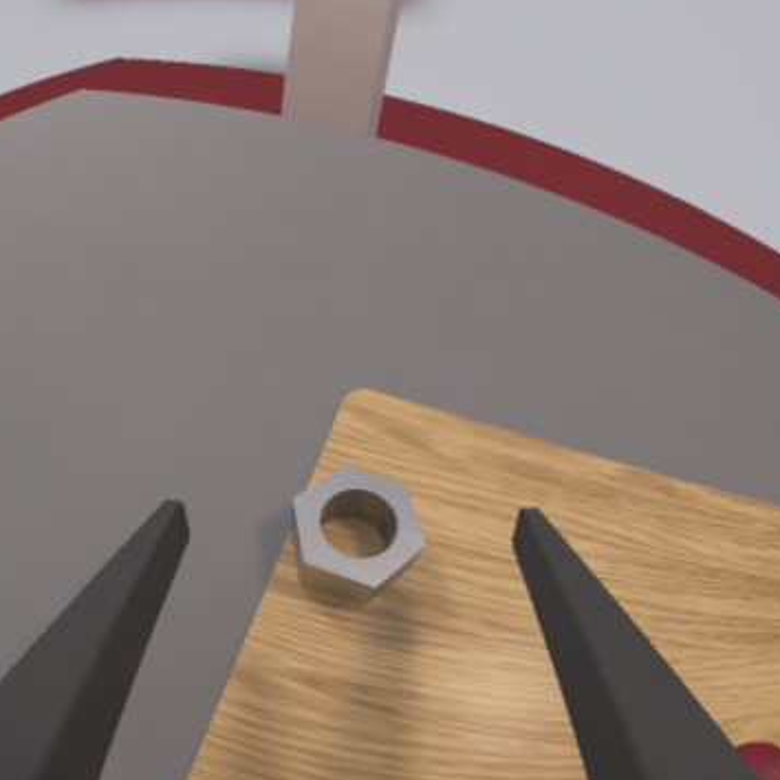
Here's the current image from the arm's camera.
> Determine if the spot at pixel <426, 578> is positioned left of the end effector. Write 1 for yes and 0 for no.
0
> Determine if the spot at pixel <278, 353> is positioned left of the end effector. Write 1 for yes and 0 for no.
1
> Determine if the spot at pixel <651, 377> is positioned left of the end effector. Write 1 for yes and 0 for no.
0
